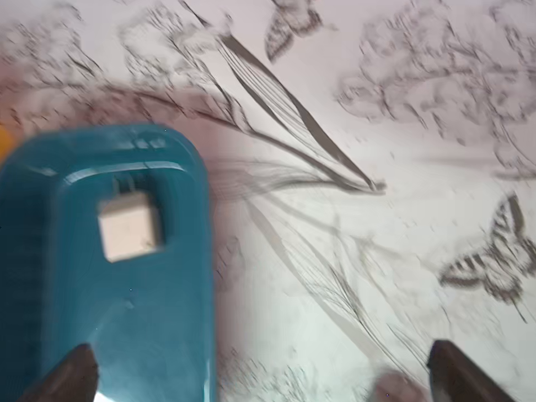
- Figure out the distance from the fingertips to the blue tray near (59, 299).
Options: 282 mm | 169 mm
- 282 mm
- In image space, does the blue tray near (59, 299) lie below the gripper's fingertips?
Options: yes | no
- no
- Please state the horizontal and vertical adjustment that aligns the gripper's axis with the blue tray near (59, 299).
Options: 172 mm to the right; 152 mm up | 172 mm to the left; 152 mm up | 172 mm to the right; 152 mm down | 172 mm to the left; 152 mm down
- 172 mm to the left; 152 mm down
